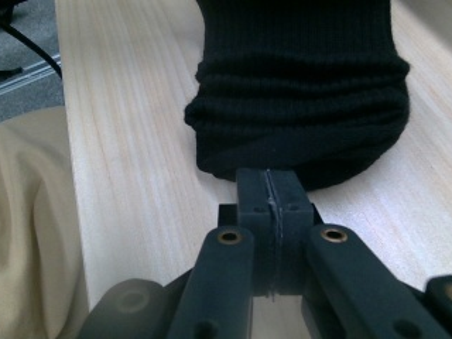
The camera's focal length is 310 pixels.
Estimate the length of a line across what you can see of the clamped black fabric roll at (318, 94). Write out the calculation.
Actual size ≈ 6.5 cm
Edges: (198, 94), (407, 94)
Size in pixels = 407 - 198 = 209 px
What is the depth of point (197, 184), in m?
0.121
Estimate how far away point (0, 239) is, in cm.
20.9
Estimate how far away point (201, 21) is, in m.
0.163
